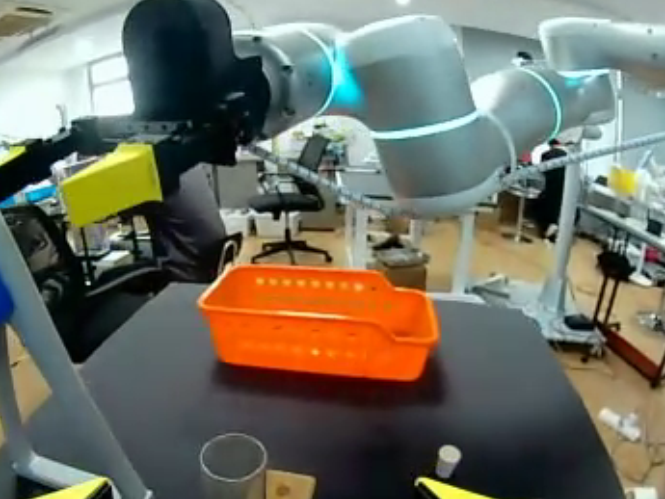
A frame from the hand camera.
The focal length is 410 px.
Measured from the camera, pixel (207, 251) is 1.7 m away.
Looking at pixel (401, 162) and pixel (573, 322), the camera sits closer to pixel (401, 162).
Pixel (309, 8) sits 4.3 m from the camera.
